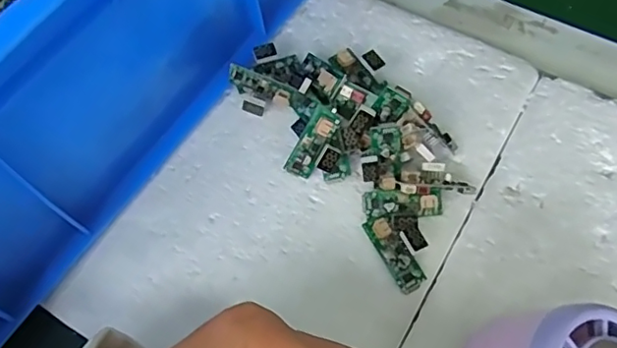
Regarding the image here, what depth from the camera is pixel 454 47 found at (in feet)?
1.089

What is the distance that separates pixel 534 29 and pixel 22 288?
1.050 feet

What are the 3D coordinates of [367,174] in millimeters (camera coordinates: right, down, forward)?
(29, 0, 278)

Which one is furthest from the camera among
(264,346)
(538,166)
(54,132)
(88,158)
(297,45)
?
(297,45)

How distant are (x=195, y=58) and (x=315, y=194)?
0.318ft

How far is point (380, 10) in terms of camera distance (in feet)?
1.137

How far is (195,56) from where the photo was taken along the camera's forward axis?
30.3cm

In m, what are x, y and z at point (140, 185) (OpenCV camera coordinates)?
(-0.089, 0.006, 0.301)

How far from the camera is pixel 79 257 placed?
285 mm

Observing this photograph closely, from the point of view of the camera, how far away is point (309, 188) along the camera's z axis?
0.300m

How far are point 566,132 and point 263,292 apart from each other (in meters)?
0.181

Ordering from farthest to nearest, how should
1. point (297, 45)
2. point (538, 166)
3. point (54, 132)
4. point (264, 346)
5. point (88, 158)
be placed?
point (297, 45), point (538, 166), point (88, 158), point (54, 132), point (264, 346)

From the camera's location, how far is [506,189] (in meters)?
0.296

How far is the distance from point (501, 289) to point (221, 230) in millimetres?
141

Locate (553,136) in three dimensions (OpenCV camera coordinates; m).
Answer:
(0.131, -0.020, 0.305)

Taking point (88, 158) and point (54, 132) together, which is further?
point (88, 158)

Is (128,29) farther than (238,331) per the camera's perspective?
Yes

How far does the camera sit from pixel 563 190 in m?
0.293

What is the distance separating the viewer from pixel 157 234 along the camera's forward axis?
293mm

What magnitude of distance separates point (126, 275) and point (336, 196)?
11.3 cm

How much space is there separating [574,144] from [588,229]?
48 mm

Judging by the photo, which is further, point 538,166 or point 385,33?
point 385,33

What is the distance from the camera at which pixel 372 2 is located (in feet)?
1.150
